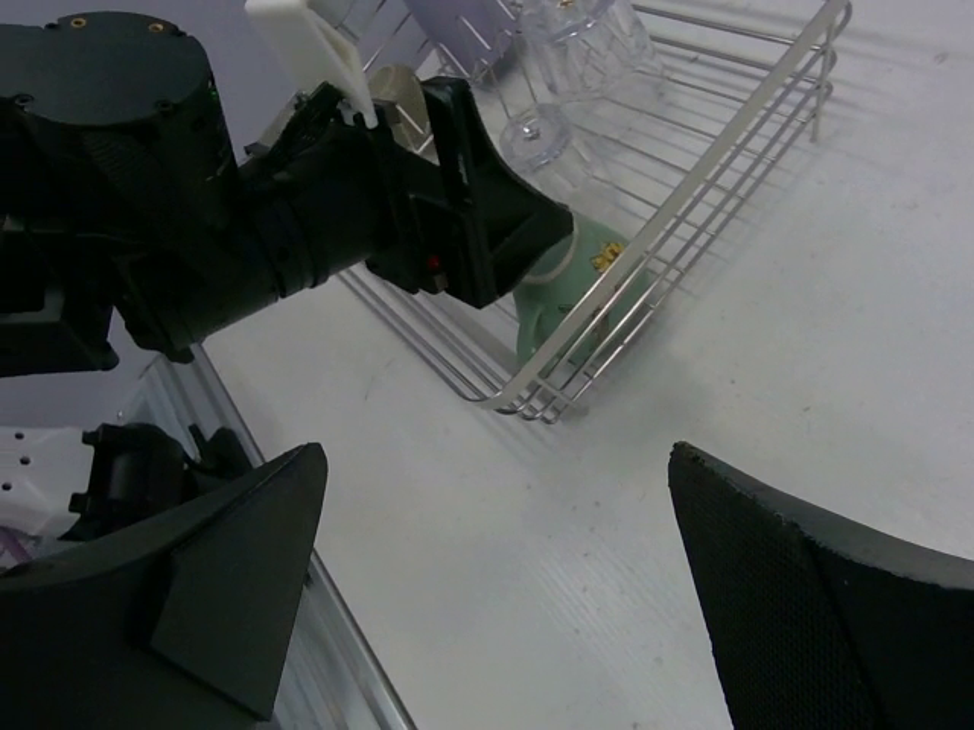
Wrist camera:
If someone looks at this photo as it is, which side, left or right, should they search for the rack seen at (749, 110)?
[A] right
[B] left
[A]
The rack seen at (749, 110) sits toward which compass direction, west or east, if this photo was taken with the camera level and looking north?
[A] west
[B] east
[B]
